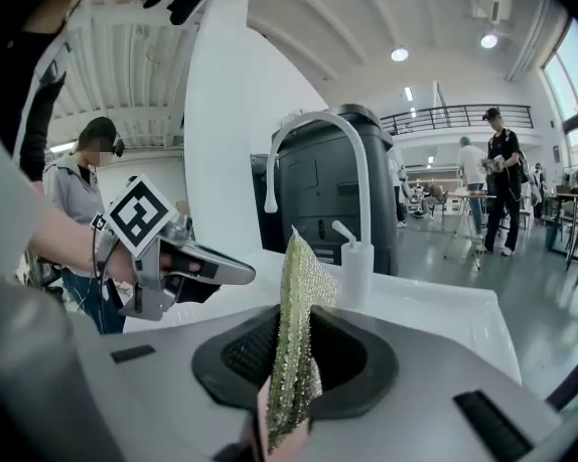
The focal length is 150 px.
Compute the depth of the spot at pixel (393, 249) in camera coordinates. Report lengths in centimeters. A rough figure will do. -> 55 cm.
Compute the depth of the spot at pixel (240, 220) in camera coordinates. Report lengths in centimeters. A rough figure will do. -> 61 cm.
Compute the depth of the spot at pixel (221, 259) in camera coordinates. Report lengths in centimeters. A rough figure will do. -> 18 cm.
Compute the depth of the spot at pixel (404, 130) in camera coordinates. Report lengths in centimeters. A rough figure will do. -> 418 cm.
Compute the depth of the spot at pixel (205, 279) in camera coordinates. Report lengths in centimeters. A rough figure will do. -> 16 cm.
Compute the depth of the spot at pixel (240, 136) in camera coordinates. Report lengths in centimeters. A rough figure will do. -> 58 cm.
